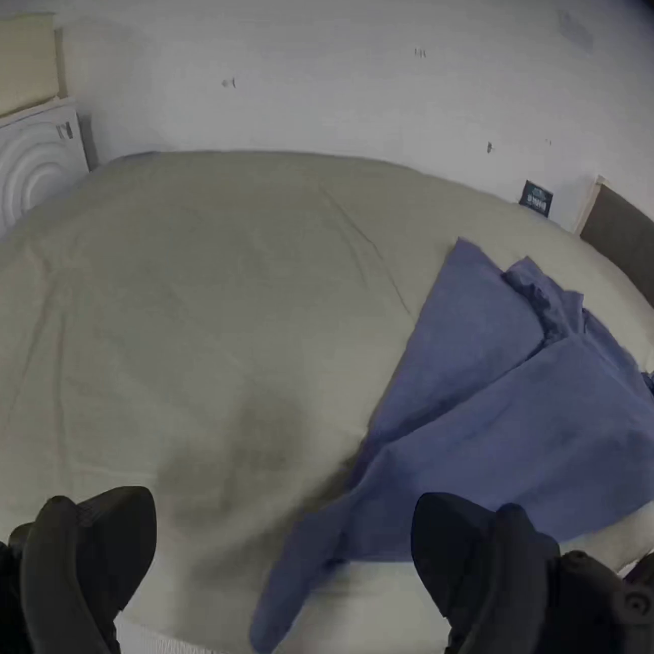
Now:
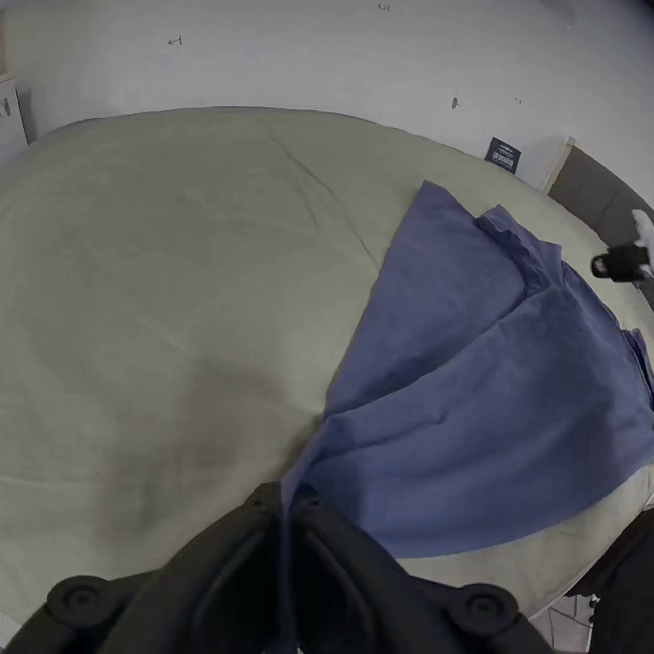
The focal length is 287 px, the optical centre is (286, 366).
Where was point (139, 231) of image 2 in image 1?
[211, 271]
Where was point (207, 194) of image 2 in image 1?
[268, 243]
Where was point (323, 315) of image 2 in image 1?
[366, 358]
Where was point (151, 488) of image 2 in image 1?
[219, 483]
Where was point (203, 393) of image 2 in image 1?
[267, 412]
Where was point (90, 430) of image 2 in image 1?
[169, 432]
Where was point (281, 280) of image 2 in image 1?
[332, 326]
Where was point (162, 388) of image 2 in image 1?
[234, 406]
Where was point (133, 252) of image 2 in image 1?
[206, 290]
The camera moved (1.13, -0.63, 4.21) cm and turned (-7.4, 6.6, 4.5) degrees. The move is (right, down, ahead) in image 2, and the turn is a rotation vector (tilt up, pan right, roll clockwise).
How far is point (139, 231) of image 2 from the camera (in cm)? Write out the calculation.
Same point in image 1: (211, 271)
Lens distortion: too large to triangulate
Depth ≈ 21.5 cm
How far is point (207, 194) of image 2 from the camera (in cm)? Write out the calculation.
Same point in image 1: (268, 243)
Lens distortion: too large to triangulate
Depth ≈ 25.6 cm
